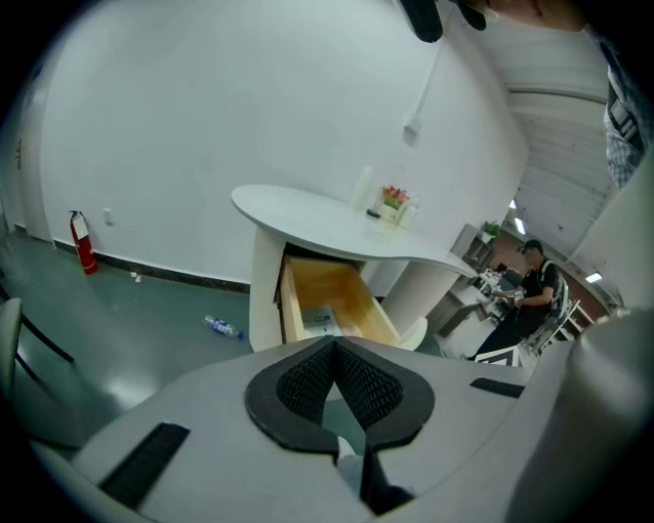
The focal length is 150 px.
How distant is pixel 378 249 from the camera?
12.71 inches

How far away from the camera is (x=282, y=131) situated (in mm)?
558

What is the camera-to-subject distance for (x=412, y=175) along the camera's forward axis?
2.580ft

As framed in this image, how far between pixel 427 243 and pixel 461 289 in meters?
1.05

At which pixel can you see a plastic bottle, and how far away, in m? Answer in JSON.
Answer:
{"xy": [219, 327], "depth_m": 0.683}

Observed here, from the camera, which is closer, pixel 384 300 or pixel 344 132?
pixel 344 132

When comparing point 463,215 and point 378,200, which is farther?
point 463,215

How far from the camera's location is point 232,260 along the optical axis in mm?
831

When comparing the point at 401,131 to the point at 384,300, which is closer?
the point at 401,131

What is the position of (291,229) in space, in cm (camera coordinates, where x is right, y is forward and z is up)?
(-5.9, 25.2, 5.4)

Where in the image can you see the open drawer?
[330, 300]

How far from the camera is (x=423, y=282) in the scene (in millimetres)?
712

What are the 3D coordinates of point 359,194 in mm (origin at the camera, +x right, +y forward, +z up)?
(148, 671, 309)

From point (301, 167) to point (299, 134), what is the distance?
152 mm

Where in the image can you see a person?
(529, 297)

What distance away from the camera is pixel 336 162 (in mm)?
683

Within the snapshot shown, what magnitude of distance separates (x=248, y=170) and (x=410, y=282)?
983mm

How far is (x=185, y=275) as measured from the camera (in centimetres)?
79.1

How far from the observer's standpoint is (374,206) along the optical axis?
0.81 metres

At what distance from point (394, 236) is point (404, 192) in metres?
0.39
